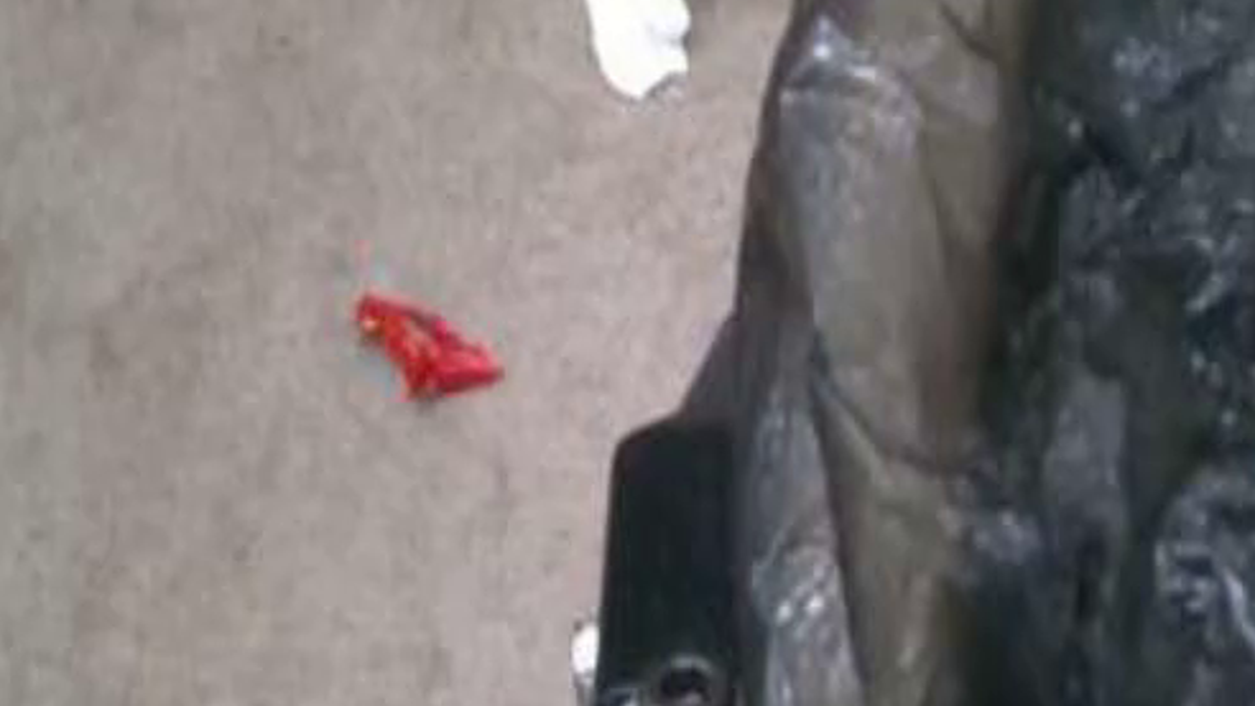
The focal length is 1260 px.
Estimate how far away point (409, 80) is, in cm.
80.4
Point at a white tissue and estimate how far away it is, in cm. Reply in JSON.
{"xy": [651, 1], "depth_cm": 80.7}
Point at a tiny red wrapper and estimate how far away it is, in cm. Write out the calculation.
Location: (427, 345)
Opposite edges: (355, 308), (473, 388)
Size in the image = √((473 − 355)² + (388 − 308)²) = 143 px
Physical size ≈ 7.9 cm
Distance from the camera = focal length × physical size / size in the image = 1260 × 7.9 / 143 = 69.6 cm
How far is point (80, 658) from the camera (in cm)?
59.8
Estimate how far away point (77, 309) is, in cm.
70.6
